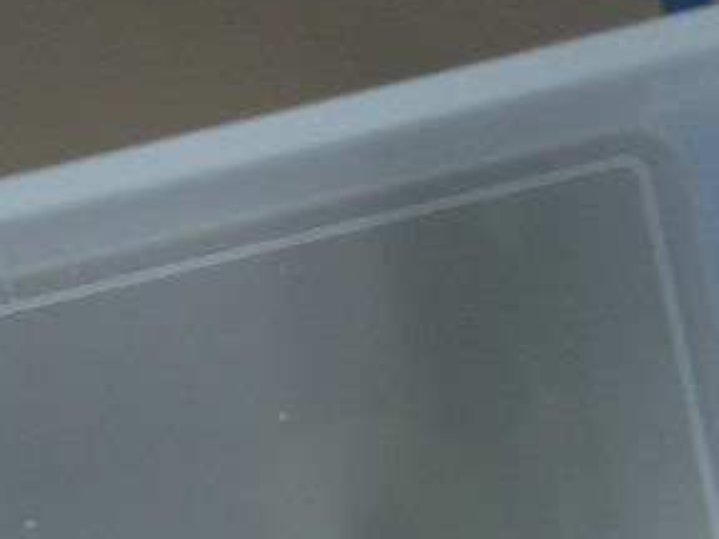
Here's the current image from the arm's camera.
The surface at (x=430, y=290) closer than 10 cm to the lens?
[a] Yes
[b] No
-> [b] No
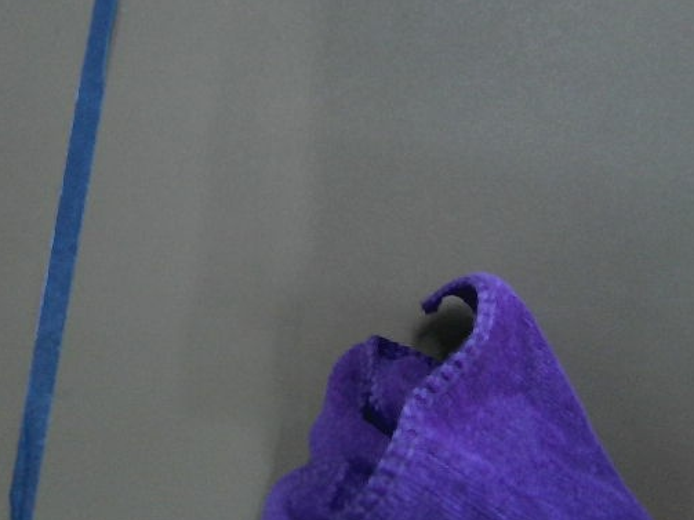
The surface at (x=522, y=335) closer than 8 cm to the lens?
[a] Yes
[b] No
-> [b] No
